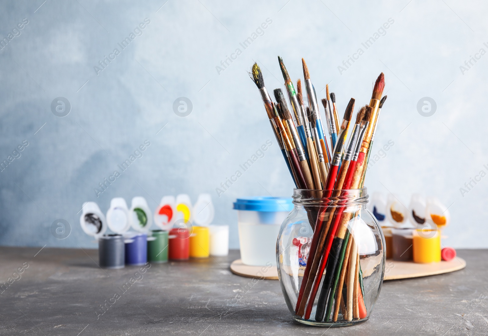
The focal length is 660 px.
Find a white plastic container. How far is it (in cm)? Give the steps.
Location: (260, 227)
Edges: (253, 265), (266, 197)
Size in pixels = sqrt((266 - 253)**2 + (265 - 197)**2) = 69 px
Real size ~ 8.4 cm
Depth = focal length * real size / size in pixels = 660 * 8.4 / 69 = 80.3 cm
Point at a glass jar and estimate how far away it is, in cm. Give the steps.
Location: (331, 257)
Edges: (330, 191), (331, 324)
Size in pixels = sqrt((331 - 330)**2 + (324 - 191)**2) = 133 px
Real size ~ 10.9 cm
Depth = focal length * real size / size in pixels = 660 * 10.9 / 133 = 54.1 cm
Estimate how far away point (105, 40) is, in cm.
104.5
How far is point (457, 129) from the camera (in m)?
1.012
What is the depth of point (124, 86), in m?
1.044
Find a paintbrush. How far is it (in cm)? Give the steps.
Location: (340, 184)
Edges: (319, 319), (362, 107)
Size in pixels = sqrt((362 - 319)**2 + (319 - 107)**2) = 216 px
Real size ~ 17.5 cm
Depth = focal length * real size / size in pixels = 660 * 17.5 / 216 = 53.5 cm
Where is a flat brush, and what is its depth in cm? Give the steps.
Location: (270, 112)
Edges: (253, 65), (295, 186)
Size in pixels = sqrt((295 - 253)**2 + (186 - 65)**2) = 128 px
Real size ~ 10.8 cm
Depth = focal length * real size / size in pixels = 660 * 10.8 / 128 = 55.7 cm
